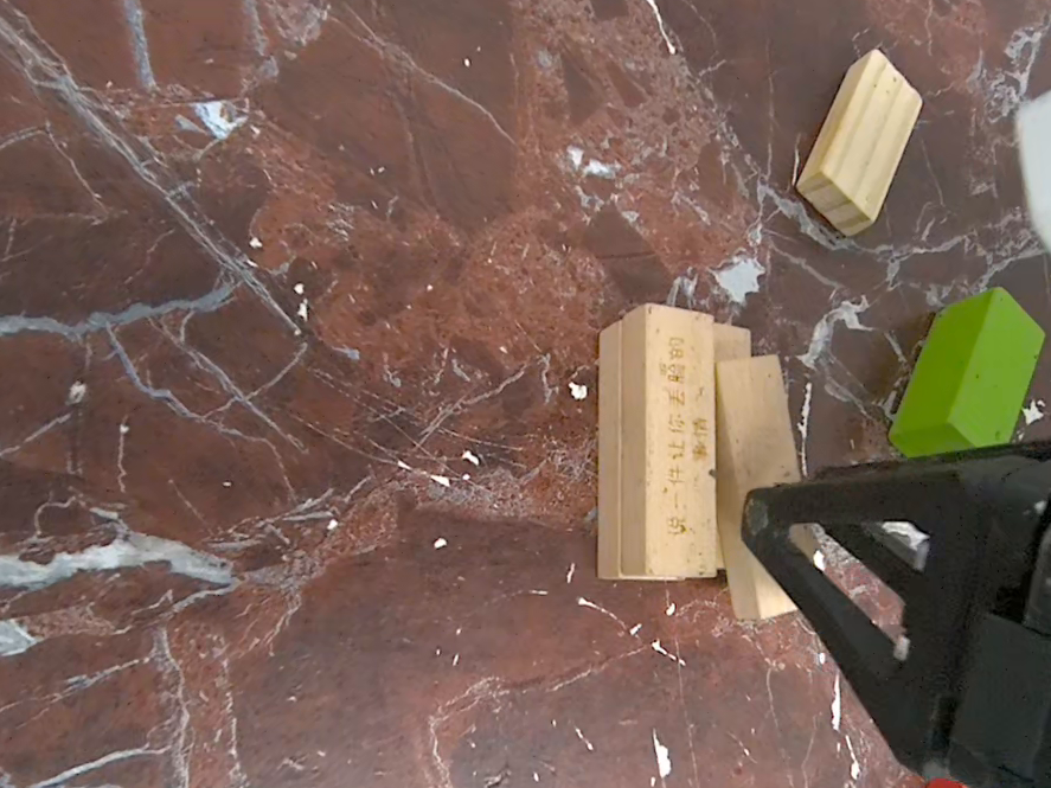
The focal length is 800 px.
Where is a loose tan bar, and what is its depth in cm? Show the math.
Position in the image: (858, 145)
Edge pixels: (826, 222), (896, 69)
Span in the image = sqrt((896 - 826)^2 + (222 - 69)^2) = 168 px
Actual span ≈ 6.5 cm
Depth = focal length * actual span / span in the image = 800 * 6.5 / 168 = 31.0 cm
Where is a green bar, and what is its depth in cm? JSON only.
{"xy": [967, 390], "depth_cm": 29.0}
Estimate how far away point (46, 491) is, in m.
0.194
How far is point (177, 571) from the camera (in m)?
0.204
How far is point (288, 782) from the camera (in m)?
0.211
